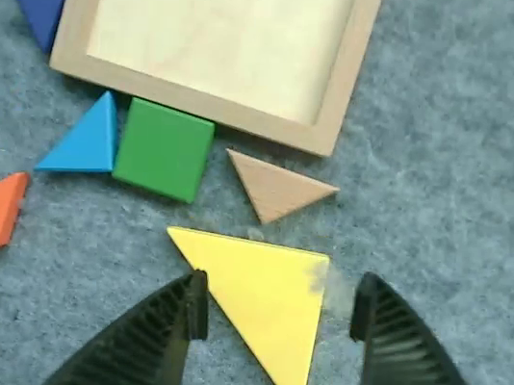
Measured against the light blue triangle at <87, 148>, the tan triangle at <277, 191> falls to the right in the image.
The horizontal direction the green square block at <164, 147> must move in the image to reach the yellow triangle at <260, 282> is right.
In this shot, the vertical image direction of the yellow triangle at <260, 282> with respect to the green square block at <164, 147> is down.
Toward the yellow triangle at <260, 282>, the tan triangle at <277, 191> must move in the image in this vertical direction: down.
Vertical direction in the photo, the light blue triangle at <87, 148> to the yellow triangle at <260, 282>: down.
